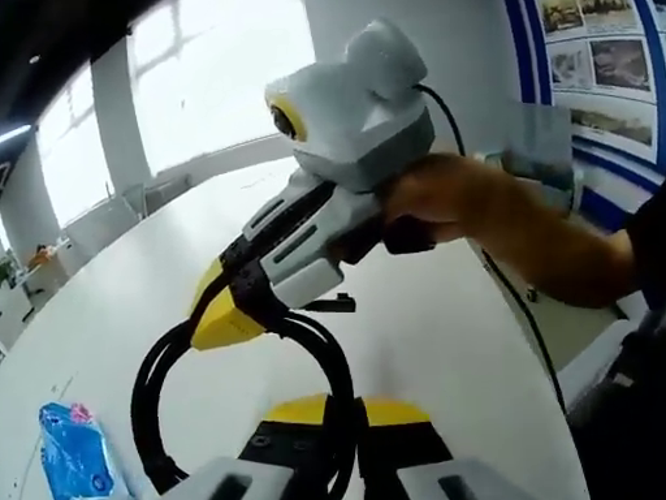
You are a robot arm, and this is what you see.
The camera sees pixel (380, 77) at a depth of 10.3 centimetres.
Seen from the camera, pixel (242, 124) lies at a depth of 198.2 centimetres.
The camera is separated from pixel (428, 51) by 143.3 centimetres.
